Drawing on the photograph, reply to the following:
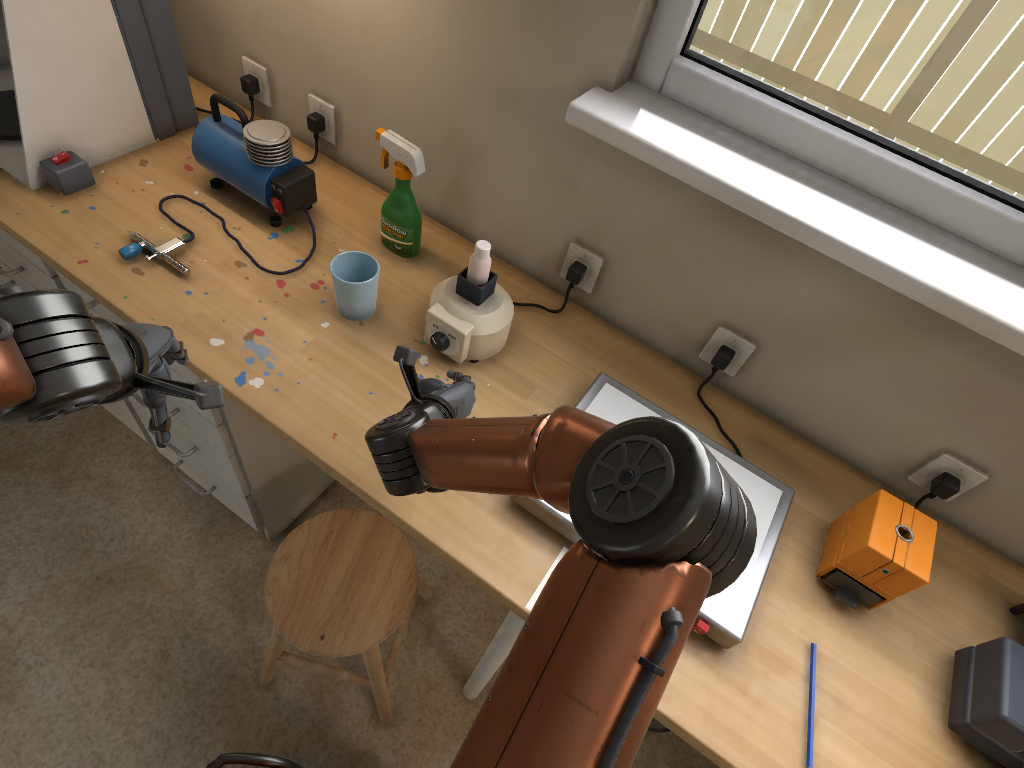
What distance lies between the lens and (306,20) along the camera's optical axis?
3.554ft

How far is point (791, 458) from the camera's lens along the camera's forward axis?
3.285ft

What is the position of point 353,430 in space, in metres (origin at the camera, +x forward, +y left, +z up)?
(0.877, 0.240, -0.070)

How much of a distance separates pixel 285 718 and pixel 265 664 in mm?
175

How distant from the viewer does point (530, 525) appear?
83.6cm

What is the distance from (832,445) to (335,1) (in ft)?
3.85

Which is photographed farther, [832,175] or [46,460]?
[46,460]

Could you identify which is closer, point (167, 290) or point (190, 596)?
point (167, 290)

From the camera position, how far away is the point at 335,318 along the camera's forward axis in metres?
1.00

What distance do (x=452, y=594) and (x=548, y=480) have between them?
1312 millimetres

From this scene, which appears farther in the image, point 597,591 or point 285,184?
point 285,184

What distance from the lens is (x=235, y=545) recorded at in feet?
5.17

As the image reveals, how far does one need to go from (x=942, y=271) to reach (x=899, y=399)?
0.813ft

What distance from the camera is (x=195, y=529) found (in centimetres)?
158.2

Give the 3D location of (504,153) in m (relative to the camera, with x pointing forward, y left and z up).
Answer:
(1.020, 0.013, 0.407)

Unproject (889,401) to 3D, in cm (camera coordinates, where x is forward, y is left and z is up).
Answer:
(90.5, -59.1, -2.7)

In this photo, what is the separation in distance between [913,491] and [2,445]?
2208 millimetres

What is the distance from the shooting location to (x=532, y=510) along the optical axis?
832 mm

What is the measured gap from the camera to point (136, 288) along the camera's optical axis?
964 millimetres

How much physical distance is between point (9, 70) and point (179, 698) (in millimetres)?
1444

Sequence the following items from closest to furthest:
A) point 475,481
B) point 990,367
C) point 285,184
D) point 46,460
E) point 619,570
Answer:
point 619,570 < point 475,481 < point 990,367 < point 285,184 < point 46,460

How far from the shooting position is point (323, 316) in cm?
100.1

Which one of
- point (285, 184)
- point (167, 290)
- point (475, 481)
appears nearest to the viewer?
point (475, 481)
